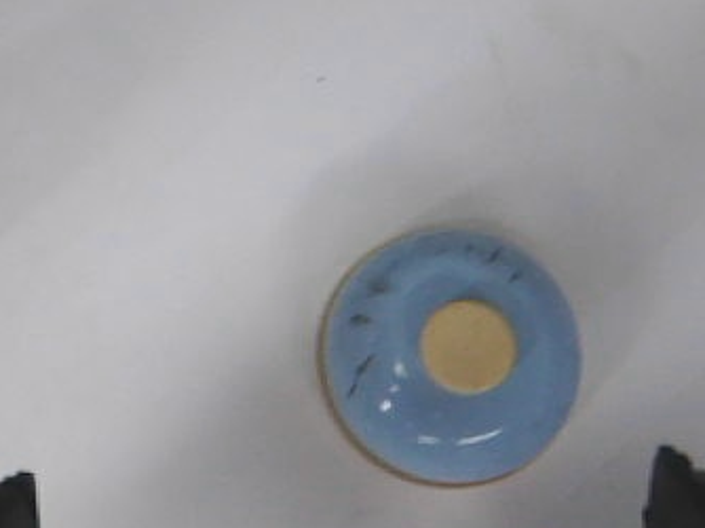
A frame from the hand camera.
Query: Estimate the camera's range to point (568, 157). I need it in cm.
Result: ~25.8 centimetres
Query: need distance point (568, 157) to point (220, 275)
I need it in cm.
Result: ~9.0 centimetres
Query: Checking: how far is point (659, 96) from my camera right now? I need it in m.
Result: ~0.260 metres
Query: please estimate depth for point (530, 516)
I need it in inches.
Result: ~9.6 inches
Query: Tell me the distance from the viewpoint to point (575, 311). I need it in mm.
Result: ~252 millimetres
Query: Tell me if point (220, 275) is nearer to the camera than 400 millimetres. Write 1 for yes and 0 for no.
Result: 1
